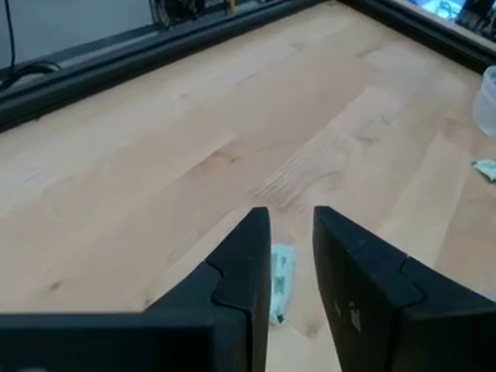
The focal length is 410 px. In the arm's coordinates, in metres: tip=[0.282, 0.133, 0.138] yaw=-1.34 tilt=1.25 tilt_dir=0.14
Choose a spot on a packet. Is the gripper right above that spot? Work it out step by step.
Packet: at (280, 278)
Where the gripper would land: below the picture
Error right in the picture ≈ 0.048 m
Error up in the picture ≈ 0.077 m
Picture right, in the arm's axes = (cos(yaw), sin(yaw)) = (cos(-1.34), sin(-1.34)) = (0.229, -0.973)
Picture up, in the arm's axes = (-sin(yaw), cos(yaw)) = (0.973, 0.229)
Move = error right · picture right + error up · picture up = 0.048 · (0.229, -0.973) + 0.077 · (0.973, 0.229) = (0.086, -0.029) m
Target = tip + move = (0.282, 0.133) + (0.086, -0.029) = (0.368, 0.104) m
Distance to move = √(0.086² + (-0.029)²) = 0.091 m
Lined up (within 0.02 m)? 0.091 ≥ 0.02, so no
